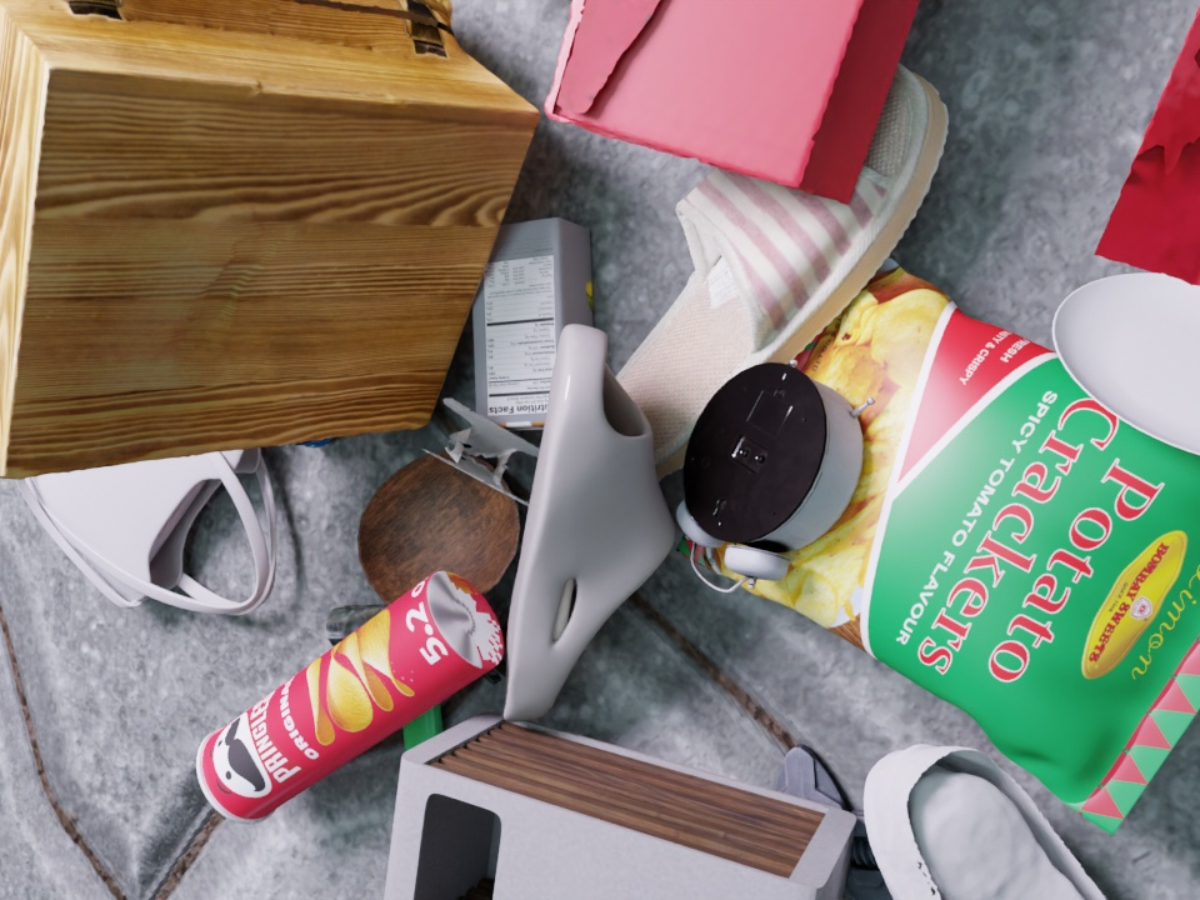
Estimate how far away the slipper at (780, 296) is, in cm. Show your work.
Edge pixels: (933, 85), (628, 394)
Physical size across the view ≈ 23.9 cm
Size in the image = √((933 - 628)² + (394 - 85)²) = 434 px
Focal length ≈ 1150 px
Depth = focal length · physical size / size in the image = 1150 · 23.9 / 434 = 63.3 cm
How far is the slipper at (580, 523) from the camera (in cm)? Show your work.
Edge pixels: (600, 330), (530, 720)
Physical size across the view ≈ 22.4 cm
Size in the image = √((600 - 530)² + (720 - 330)²) = 396 px
Depth = focal length · physical size / size in the image = 1150 · 22.4 / 396 = 65.1 cm
